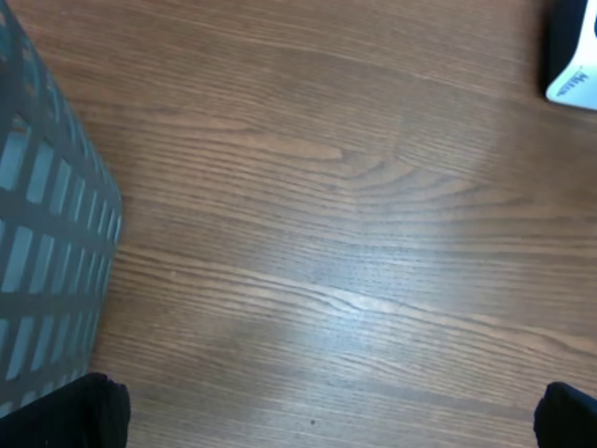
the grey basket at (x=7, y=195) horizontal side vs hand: left
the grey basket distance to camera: 152 mm
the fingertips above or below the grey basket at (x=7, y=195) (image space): below
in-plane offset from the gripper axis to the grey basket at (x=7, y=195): 111 mm left and 21 mm up
